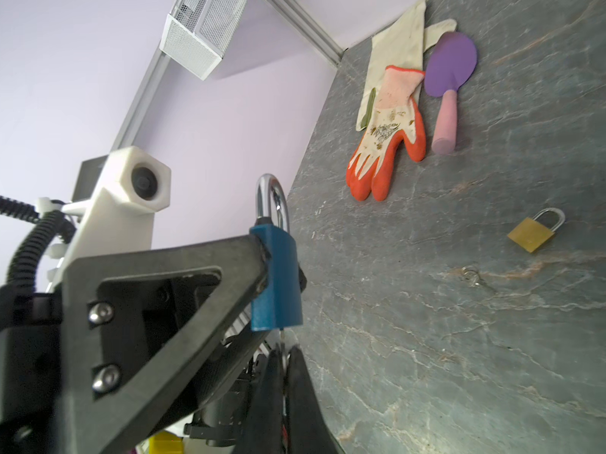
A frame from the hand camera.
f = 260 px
In this image, the depth of pixel (x=272, y=147) is roughly 68.8 cm.
The distance between the lens and pixel (x=470, y=275) is 29.1 cm.
The distance from the camera to pixel (x=509, y=377) comes out to 24.4 cm.
Looking through the camera, pixel (x=108, y=322) is about 8.9 cm away.
The depth of pixel (x=585, y=409) is 20.8 cm.
Pixel (x=361, y=370) sits 35.2 cm from the camera.
A straight line from pixel (x=280, y=259) to pixel (x=108, y=322) would be 6.7 cm long.
